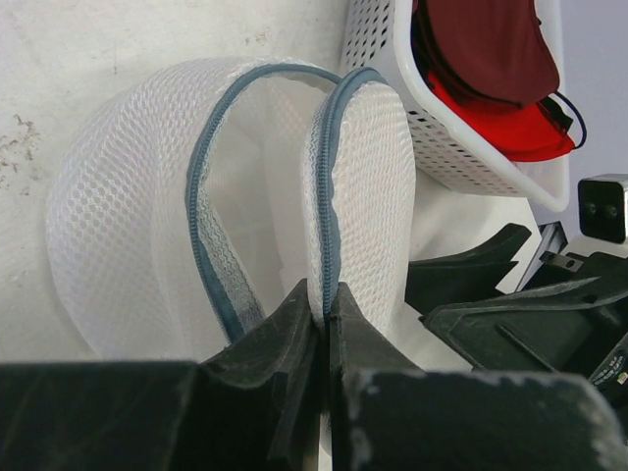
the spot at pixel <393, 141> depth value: 17 cm
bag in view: yes
